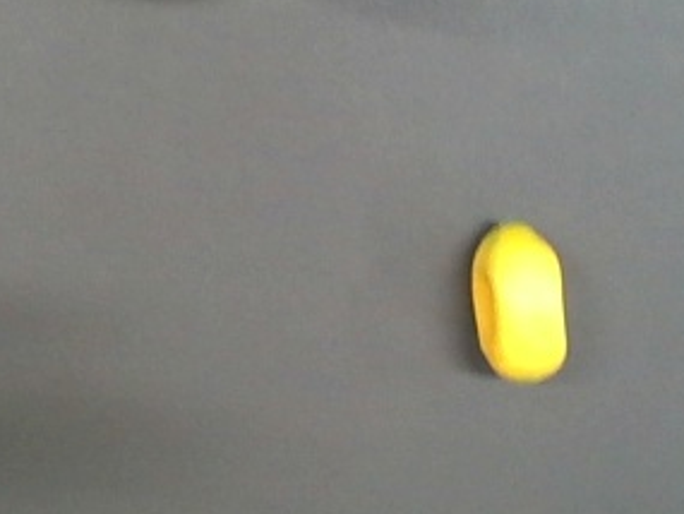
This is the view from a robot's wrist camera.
**Is it more than 0.2 m from the camera to pixel (236, 411)?
[A] No [B] Yes**
[B] Yes

**Is it more than 1 m from the camera to pixel (82, 166)?
[A] Yes [B] No**
[B] No

**Is it more than 0.7 m from the camera to pixel (164, 272)?
[A] Yes [B] No**
[B] No

**Is it more than 1 m from the camera to pixel (534, 279)?
[A] Yes [B] No**
[B] No

**Is it more than 1.1 m from the camera to pixel (558, 1)?
[A] Yes [B] No**
[B] No

**Is it more than 0.87 m from the camera to pixel (121, 438)?
[A] No [B] Yes**
[A] No

**Depth reading at pixel (339, 253)?
[A] 1.085 m [B] 0.755 m [C] 0.526 m**
[C] 0.526 m

